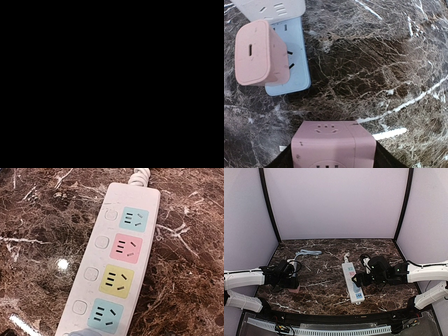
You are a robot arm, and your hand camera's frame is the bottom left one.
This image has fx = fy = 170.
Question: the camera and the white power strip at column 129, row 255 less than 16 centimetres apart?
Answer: No

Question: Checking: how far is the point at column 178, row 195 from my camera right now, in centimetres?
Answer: 26.3 centimetres

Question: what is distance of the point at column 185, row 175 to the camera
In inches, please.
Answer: 11.0 inches

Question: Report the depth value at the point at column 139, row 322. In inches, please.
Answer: 7.9 inches

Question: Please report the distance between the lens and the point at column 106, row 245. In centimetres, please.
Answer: 20.9 centimetres

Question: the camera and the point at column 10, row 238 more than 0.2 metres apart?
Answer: Yes

